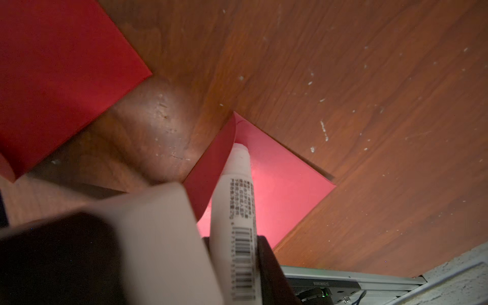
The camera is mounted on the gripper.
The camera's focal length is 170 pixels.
1. Do you need to move left to be aligned with the red envelope at (290,187)?
no
2. Along the approach axis, how far is the red envelope at (290,187) ahead of the jaws, in millimetres? Leave out the unit.
59
3. What's the depth of the white glue stick at (232,243) in this frame, in millimetres? Leave out the unit.
76
